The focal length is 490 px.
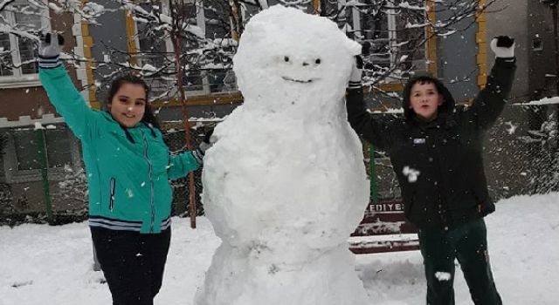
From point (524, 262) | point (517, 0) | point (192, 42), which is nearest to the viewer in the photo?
point (524, 262)

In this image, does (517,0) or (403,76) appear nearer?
(403,76)

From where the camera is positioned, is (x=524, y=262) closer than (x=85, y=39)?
Yes

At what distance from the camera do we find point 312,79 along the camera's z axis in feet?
7.69

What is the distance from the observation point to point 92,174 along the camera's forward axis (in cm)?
234

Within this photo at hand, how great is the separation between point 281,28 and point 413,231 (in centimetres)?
283

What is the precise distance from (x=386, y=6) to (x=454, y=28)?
2.22 metres

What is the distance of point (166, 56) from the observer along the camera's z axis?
7.49 meters

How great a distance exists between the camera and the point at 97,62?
709 cm

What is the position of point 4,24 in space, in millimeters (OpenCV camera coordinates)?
(-4052, -1887, 7273)

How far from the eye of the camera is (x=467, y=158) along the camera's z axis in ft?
8.36

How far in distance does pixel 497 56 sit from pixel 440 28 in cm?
431

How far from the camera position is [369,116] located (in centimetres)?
263

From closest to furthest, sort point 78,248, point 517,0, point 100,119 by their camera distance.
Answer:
point 100,119, point 78,248, point 517,0

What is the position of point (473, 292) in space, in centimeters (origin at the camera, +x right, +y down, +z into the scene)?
(104, 75, 263)

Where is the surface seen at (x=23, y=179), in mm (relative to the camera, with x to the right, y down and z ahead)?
(-3950, 424, 7598)

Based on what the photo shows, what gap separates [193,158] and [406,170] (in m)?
1.17

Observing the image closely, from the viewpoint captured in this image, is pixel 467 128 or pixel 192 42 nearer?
pixel 467 128

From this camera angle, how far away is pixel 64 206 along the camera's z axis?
24.4 feet

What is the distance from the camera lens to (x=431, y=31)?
7324 millimetres

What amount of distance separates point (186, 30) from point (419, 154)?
4.64 metres

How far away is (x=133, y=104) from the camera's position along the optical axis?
2426 millimetres

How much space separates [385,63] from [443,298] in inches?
233
